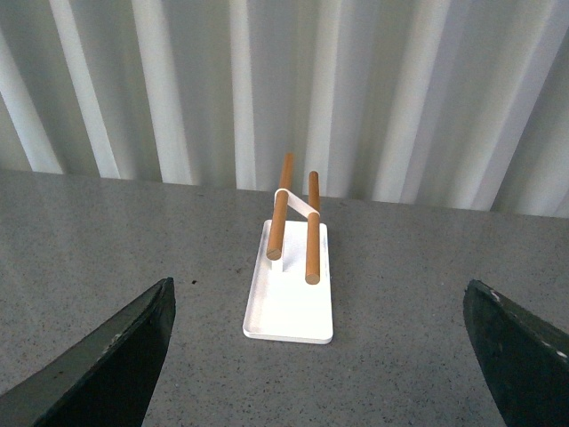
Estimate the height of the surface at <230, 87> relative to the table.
20.3cm
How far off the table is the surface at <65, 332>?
0.0cm
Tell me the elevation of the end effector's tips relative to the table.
26.8cm
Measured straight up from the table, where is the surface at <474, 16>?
33.2cm
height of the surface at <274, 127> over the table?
13.6cm
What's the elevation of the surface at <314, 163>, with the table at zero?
7.3cm
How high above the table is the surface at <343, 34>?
30.0cm
